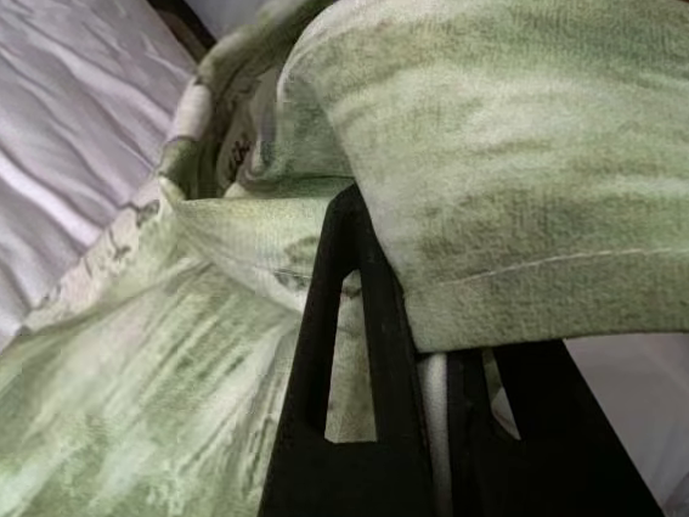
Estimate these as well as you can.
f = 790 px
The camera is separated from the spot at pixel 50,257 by 56.7cm.
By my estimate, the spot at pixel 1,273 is 53.2cm from the camera.
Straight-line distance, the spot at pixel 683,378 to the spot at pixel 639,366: 5.7cm.
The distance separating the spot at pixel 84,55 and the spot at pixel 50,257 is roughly 29.9cm.
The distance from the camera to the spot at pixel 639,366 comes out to 109.6cm.
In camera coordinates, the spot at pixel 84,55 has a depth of 78.0cm.
